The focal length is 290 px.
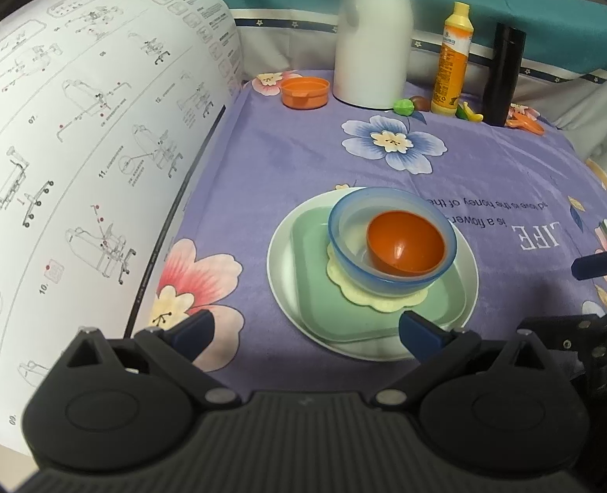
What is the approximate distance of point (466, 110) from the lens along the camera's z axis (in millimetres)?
480

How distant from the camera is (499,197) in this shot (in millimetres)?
326

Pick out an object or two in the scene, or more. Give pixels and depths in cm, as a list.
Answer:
- yellow bottle (451, 58): 38.8 cm
- green square plate (314, 277): 24.1 cm
- orange bowl (404, 242): 23.5 cm
- white jug (373, 50): 40.3 cm
- black flask (503, 78): 39.7 cm
- small orange dish (304, 92): 44.6 cm

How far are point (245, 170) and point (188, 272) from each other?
15.7 centimetres

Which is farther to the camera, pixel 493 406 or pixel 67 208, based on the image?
pixel 67 208

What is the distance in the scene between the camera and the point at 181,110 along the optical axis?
0.354 meters

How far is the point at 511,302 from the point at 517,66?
48.7 centimetres

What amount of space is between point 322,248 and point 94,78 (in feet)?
1.107

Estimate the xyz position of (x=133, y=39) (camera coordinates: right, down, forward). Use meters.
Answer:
(-0.241, -0.292, 0.276)

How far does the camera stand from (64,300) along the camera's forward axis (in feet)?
0.653

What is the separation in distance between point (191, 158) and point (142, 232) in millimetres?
140

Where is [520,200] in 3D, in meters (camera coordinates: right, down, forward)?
(0.309, -0.064, 0.323)

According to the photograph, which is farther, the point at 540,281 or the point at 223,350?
the point at 540,281

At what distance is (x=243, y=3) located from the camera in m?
0.485

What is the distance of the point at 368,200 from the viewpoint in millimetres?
242

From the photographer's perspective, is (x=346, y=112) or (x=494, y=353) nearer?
(x=494, y=353)

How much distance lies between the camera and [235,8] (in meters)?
0.495

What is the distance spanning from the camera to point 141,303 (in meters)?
0.280
